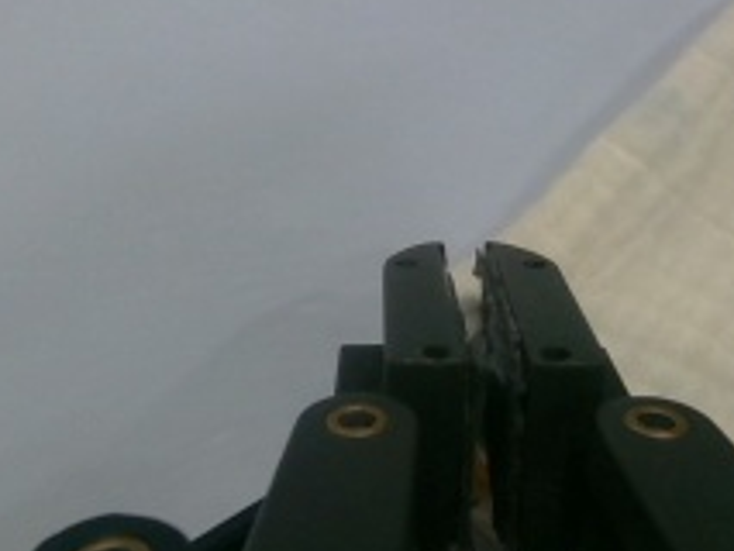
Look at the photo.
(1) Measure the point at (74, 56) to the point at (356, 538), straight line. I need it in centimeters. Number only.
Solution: 12.0
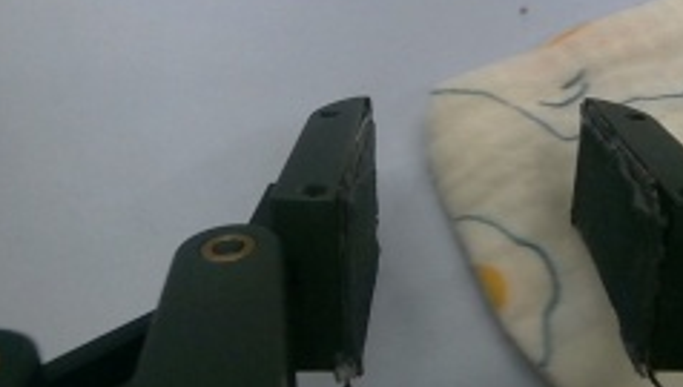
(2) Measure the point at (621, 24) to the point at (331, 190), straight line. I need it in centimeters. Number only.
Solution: 8.6
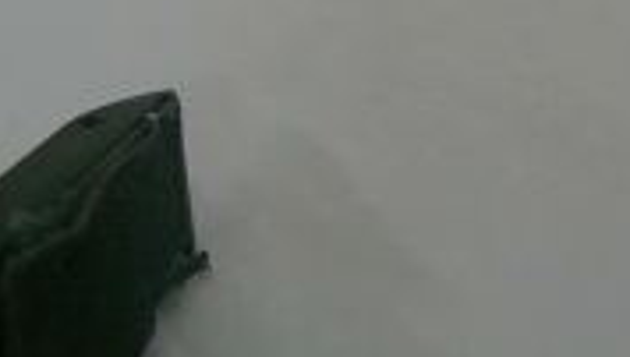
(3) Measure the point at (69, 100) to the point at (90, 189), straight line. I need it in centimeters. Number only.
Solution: 5.4
